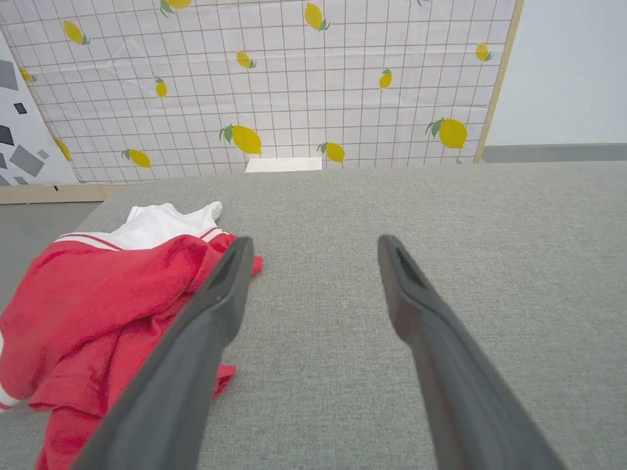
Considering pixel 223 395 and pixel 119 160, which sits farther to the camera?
pixel 119 160

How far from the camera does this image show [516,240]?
0.970 ft

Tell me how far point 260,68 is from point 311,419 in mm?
809

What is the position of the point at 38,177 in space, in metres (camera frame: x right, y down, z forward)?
(-0.902, -0.188, 0.985)

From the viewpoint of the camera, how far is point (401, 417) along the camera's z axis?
189 millimetres

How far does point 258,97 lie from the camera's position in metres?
0.831

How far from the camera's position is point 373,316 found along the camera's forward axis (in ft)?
0.783

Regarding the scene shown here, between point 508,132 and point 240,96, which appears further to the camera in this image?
point 508,132

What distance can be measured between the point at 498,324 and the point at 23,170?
1330mm

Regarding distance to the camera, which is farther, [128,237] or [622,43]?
[622,43]

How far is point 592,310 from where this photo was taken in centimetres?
23.5

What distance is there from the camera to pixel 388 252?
0.099 meters

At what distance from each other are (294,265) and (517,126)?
1135 mm

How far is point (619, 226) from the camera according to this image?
0.309 metres

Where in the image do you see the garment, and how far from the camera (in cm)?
[100,313], 18.8 cm

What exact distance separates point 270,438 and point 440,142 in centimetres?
91.5

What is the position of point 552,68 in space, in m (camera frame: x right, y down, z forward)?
(0.736, -0.513, 0.954)

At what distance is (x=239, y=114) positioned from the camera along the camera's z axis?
0.858 m
